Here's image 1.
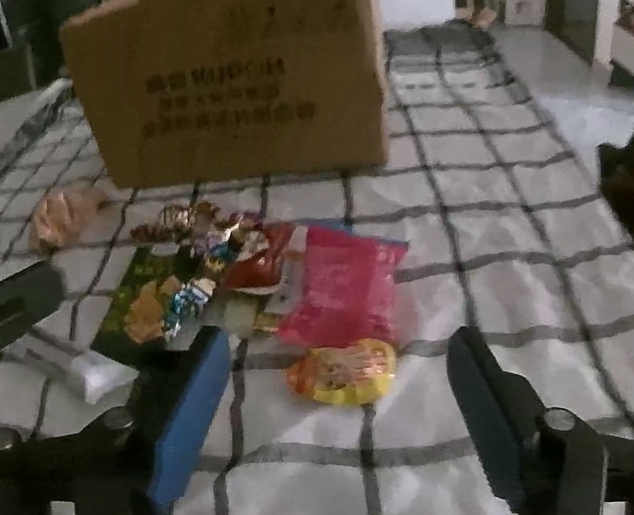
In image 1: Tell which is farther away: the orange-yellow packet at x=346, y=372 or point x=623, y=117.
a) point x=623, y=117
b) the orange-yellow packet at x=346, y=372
a
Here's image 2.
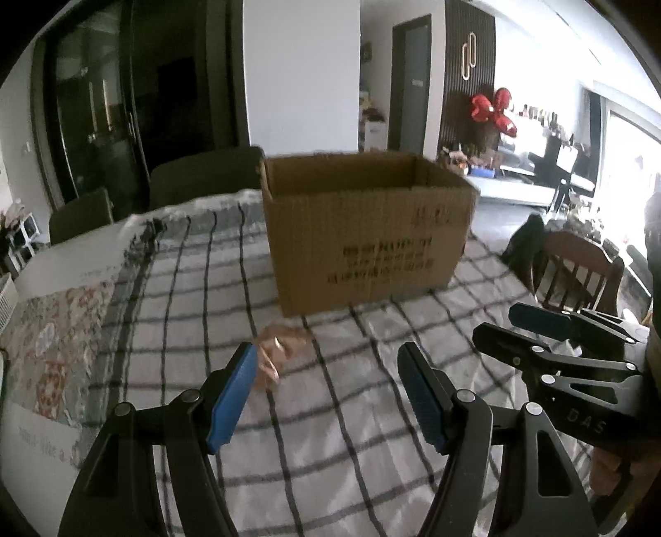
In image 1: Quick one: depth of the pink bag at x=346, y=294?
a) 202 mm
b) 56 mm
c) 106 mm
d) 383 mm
a
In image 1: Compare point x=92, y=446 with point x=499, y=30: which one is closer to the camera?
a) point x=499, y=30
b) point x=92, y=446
b
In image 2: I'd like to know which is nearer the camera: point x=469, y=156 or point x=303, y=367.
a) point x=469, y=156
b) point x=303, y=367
b
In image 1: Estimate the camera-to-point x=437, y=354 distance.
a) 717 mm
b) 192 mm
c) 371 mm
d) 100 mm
b
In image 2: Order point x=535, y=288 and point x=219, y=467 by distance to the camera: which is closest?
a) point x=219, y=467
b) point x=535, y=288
a
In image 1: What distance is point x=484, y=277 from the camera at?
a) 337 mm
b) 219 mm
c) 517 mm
b
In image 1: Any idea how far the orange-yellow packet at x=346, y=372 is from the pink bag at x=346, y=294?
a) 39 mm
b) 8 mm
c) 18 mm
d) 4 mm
a
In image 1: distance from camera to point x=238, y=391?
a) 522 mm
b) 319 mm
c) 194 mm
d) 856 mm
c
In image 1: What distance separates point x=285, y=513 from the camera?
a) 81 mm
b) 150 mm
b
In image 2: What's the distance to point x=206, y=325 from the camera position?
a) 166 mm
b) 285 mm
b
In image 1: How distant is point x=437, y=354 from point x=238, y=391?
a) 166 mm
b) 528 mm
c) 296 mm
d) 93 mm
d
